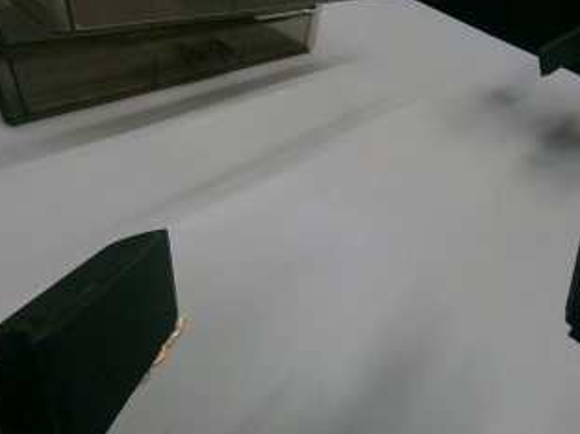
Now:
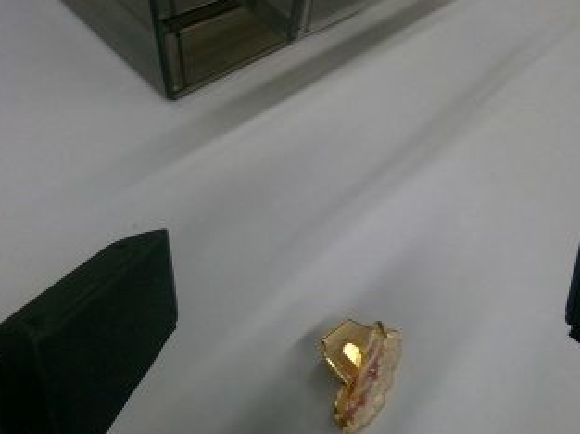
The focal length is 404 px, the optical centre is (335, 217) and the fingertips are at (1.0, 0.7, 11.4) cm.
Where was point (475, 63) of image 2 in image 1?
[328, 112]
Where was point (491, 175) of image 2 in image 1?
[324, 192]
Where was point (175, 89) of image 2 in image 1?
[14, 116]
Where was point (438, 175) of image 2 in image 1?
[268, 190]
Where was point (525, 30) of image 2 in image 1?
[380, 93]
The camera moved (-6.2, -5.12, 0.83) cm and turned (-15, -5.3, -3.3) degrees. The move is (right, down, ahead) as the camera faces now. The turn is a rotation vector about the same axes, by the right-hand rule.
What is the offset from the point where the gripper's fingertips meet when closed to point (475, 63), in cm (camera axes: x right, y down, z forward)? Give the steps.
In image 1: (328, 112)
Lens distortion: small
Without the rotation = (328, 112) rotated by (15, 5.3, 3.3) degrees = (377, -12)
Parallax in x = 377 - 475 = -98 px
Pixels from centre = 377 - 335 = 42 px
Depth = (focal length * move right - pixels from centre * move ahead) / parallax = (404 * (-6.2) - 42 * 0.83) / (-98) = (-2504.8 - 34.86) / (-98) = -2539.66 / (-98) = 25.9 cm
Right of the camera = (x - centre x) * depth / focal length = (475 - 335) * 25.9 / 404 = 9.0 cm
Down from the camera = (y - centre y) * depth / focal length = (63 - 217) * 25.9 / 404 = -9.9 cm
Offset = (right, down, depth) - fingertips = (9.0, -9.9, 25.9) - (1.0, 0.7, 11.4) = (8.0, -10.6, 14.5) cm
Between the fingers? no
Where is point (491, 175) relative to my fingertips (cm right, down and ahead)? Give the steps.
In image 1: (324, 192)
Lens distortion: small
Without the rotation = (324, 192) rotated by (15, 5.3, 3.3) degrees = (367, 82)
Parallax in x = 367 - 491 = -124 px
Pixels from centre = 367 - 335 = 32 px
Depth = (focal length * move right - pixels from centre * move ahead) / parallax = (404 * (-6.2) - 32 * 0.83) / (-124) = (-2504.8 - 26.56) / (-124) = -2531.36 / (-124) = 20.4 cm
Right of the camera = (x - centre x) * depth / focal length = (491 - 335) * 20.4 / 404 = 7.9 cm
Down from the camera = (y - centre y) * depth / focal length = (175 - 217) * 20.4 / 404 = -2.1 cm
Offset = (right, down, depth) - fingertips = (7.9, -2.1, 20.4) - (1.0, 0.7, 11.4) = (6.9, -2.8, 9.0) cm
Between the fingers? no
